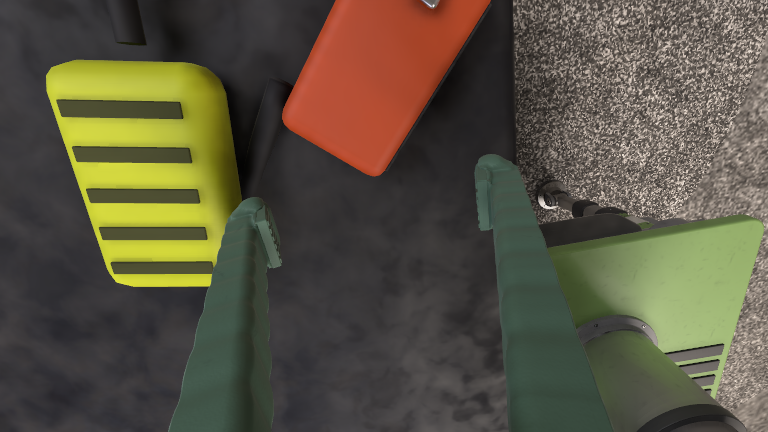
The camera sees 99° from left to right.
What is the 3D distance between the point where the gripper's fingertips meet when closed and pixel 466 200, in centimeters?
8.6

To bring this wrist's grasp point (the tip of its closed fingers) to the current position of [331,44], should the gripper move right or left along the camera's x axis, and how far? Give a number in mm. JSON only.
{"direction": "left", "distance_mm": 25}

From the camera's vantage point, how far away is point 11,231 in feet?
0.877

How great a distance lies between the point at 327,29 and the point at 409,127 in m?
0.076

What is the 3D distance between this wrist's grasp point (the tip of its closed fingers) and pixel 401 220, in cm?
5.2

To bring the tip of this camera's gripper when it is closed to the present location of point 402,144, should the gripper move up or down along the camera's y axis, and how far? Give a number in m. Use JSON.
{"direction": "up", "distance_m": 0.040}

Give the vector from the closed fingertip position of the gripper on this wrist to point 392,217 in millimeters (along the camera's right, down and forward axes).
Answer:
(14, 11, 44)

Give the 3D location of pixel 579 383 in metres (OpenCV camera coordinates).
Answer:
(0.040, 0.035, 0.068)

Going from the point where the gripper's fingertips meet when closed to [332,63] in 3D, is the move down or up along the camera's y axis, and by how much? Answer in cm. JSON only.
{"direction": "up", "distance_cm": 8.3}

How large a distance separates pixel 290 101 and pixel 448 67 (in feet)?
0.337

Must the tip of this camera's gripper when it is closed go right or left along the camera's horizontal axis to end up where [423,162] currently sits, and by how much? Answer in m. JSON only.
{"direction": "right", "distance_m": 0.038}

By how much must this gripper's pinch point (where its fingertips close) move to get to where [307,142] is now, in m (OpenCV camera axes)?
(-0.052, -0.047, 0.017)

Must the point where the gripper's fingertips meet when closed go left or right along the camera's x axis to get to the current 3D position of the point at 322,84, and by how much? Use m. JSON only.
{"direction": "left", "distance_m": 0.031}

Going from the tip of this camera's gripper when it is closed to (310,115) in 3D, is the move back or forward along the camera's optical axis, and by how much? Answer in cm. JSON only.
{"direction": "back", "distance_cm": 2.3}

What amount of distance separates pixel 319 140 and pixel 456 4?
11.5cm

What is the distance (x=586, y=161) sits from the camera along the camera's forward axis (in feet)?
3.395

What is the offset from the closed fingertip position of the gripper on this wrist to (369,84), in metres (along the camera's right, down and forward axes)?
(-0.002, -0.073, -0.029)

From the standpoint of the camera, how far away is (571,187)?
3.496 ft

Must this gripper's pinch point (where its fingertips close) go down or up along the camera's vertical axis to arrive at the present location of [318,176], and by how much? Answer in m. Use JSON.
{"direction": "up", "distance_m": 0.022}

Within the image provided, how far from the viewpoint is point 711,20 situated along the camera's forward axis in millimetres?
899
